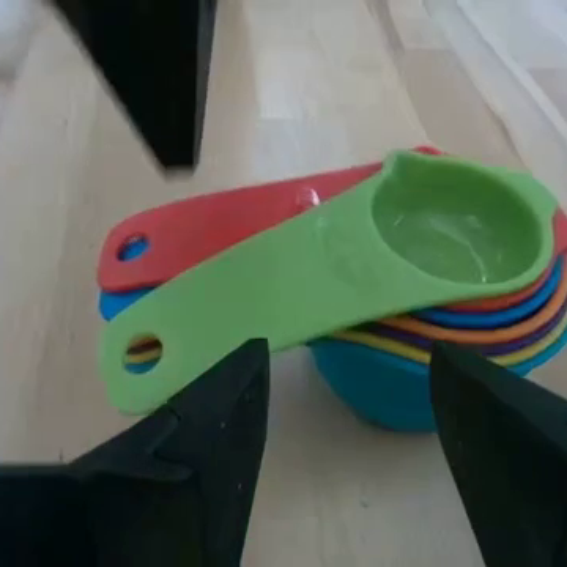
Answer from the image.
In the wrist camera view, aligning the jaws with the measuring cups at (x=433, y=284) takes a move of 0.9 in right and 0.3 in up.
